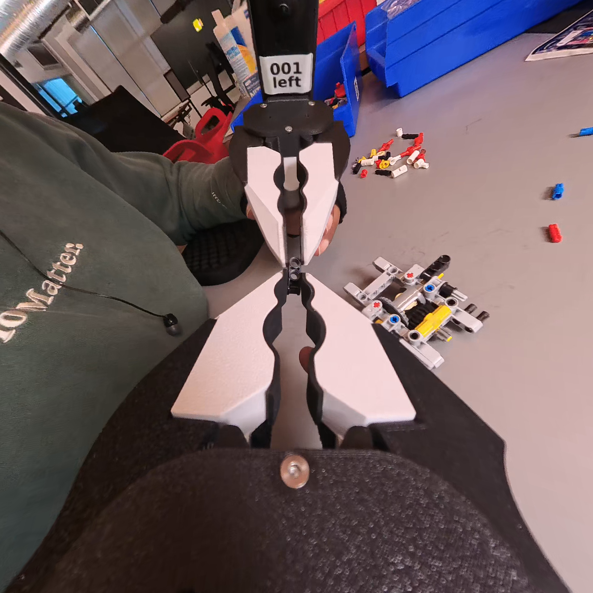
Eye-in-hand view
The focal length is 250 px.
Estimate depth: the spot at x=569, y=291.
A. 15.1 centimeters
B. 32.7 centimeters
A. 15.1 centimeters

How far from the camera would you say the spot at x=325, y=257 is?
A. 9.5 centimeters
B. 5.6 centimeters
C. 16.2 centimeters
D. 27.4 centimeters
D. 27.4 centimeters

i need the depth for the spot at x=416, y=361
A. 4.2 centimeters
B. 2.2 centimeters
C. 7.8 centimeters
C. 7.8 centimeters

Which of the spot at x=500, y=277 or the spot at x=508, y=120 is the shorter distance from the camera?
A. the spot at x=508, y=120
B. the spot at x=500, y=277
B. the spot at x=500, y=277

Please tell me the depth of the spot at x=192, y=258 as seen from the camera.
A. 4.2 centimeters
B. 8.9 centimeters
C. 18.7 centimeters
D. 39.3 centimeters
D. 39.3 centimeters

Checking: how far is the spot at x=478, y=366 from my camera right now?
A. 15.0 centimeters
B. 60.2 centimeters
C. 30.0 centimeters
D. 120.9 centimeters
A. 15.0 centimeters

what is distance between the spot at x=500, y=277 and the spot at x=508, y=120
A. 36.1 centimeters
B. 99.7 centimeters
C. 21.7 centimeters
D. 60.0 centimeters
C. 21.7 centimeters

